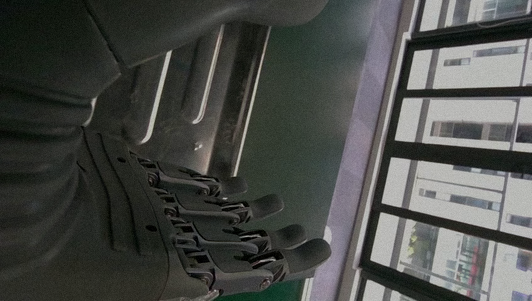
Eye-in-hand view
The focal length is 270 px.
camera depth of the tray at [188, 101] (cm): 24
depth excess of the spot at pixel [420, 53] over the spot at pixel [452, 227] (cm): 47
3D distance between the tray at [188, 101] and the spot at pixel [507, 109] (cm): 293
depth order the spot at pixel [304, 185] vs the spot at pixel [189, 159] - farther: spot at pixel [304, 185]
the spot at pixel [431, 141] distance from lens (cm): 254
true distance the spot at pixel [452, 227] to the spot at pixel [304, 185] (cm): 240
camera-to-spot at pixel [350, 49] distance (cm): 61
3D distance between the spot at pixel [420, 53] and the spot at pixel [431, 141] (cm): 94
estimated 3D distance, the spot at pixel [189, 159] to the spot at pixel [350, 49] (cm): 50
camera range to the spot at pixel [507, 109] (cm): 225
